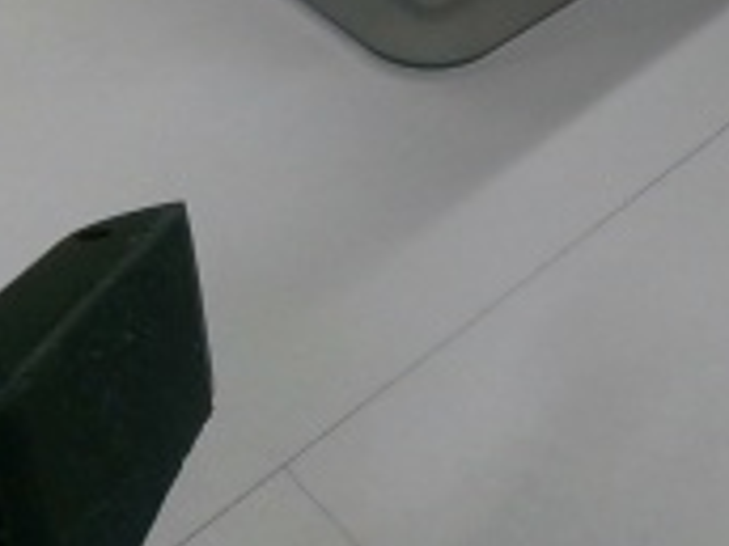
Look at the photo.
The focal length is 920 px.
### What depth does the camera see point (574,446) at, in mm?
166 millimetres

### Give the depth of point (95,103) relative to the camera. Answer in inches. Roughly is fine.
9 inches

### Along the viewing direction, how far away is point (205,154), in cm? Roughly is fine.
22 centimetres

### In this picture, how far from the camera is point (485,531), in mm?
158 millimetres

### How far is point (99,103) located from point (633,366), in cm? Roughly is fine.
14 centimetres

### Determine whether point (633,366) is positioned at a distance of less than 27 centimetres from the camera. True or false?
true

